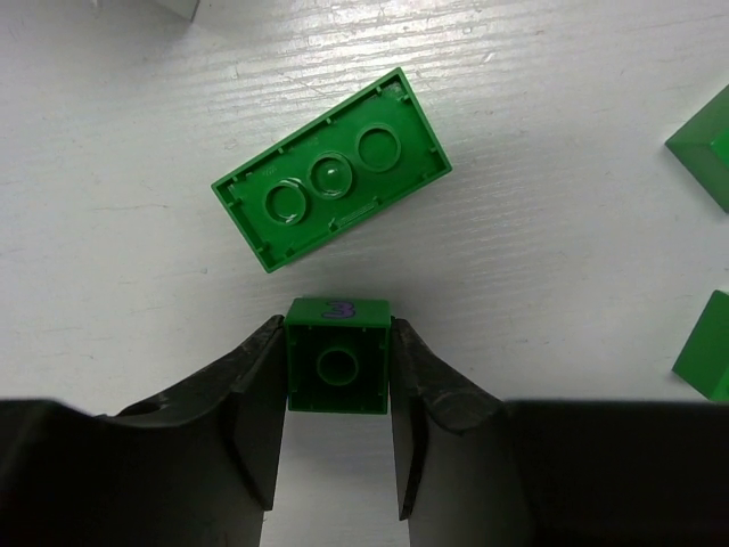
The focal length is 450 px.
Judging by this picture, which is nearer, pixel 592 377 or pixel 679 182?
pixel 679 182

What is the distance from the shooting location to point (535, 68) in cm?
12.9

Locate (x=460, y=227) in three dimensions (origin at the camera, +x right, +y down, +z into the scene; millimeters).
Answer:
(34, -16, 144)

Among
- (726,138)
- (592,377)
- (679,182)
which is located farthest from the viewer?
(592,377)

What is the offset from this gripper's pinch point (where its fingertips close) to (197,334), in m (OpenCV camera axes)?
(-0.052, 0.004, 0.012)

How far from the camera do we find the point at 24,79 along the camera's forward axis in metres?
0.138

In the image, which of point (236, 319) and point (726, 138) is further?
point (236, 319)

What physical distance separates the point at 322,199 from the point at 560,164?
0.074 meters

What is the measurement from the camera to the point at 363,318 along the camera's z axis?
0.433ft

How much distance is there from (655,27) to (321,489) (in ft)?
0.630

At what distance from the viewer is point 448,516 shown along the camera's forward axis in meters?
0.063

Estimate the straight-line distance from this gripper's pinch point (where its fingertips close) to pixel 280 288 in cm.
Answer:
2.5

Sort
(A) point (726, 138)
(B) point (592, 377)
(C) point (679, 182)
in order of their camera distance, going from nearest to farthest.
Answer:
(A) point (726, 138)
(C) point (679, 182)
(B) point (592, 377)

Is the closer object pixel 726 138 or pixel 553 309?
pixel 726 138

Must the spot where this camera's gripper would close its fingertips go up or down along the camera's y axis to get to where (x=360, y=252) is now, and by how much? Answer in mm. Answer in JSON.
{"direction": "up", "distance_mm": 25}

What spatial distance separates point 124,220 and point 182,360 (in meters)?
0.054

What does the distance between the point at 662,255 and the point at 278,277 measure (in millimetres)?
126

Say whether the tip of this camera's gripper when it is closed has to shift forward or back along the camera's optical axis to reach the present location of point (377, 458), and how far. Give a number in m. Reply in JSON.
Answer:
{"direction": "forward", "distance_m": 0.024}

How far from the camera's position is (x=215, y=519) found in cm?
7.3

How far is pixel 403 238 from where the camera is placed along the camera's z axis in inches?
5.77

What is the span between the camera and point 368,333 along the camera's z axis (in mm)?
134

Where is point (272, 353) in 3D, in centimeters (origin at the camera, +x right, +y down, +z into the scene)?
(-2.1, 1.9, 11.4)

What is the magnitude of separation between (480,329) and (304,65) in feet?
0.336

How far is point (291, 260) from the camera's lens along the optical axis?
140 mm

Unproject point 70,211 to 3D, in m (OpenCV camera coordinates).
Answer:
(-0.097, -0.023, 0.150)

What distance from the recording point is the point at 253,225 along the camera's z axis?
0.142m
